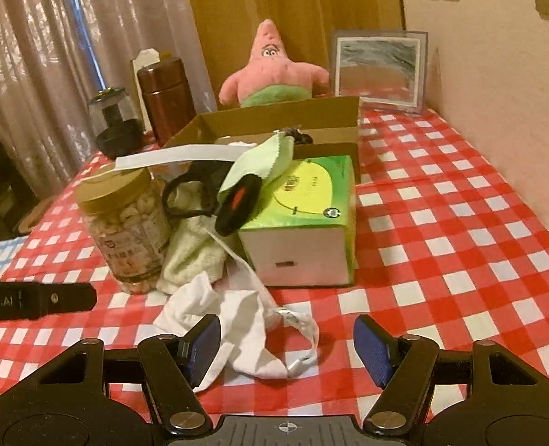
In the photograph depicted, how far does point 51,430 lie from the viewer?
0.146 ft

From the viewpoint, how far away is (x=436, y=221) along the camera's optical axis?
37.7cm

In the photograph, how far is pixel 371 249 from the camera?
36.5 cm

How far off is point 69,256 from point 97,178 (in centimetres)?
20.9

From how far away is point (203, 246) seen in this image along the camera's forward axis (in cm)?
37.3

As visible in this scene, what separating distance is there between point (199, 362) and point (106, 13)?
6.281 feet

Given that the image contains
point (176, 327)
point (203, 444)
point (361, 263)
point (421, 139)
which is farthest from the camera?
point (421, 139)

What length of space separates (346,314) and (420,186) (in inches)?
9.28

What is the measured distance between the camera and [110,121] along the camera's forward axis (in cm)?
74.7

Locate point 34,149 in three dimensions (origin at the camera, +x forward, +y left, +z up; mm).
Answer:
(1833, 1599, 504)

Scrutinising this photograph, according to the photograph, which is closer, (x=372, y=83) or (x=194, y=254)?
(x=194, y=254)

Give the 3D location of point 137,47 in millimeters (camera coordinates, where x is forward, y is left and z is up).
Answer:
(1481, 704, 900)

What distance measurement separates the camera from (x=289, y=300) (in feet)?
1.089

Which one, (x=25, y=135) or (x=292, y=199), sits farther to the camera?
(x=25, y=135)

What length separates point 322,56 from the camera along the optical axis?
77.4 centimetres

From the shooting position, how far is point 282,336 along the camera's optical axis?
29.7 centimetres

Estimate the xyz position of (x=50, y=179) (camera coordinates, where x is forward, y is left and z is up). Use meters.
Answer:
(1.977, 1.545, 0.315)

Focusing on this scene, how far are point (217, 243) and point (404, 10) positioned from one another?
73.5 cm

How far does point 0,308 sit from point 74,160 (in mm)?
2157

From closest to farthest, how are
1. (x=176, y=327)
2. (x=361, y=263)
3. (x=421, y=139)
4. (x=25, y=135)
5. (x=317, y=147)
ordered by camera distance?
(x=176, y=327), (x=361, y=263), (x=317, y=147), (x=421, y=139), (x=25, y=135)

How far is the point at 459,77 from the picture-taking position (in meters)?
0.508

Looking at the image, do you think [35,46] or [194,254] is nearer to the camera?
[194,254]

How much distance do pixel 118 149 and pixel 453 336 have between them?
787 mm
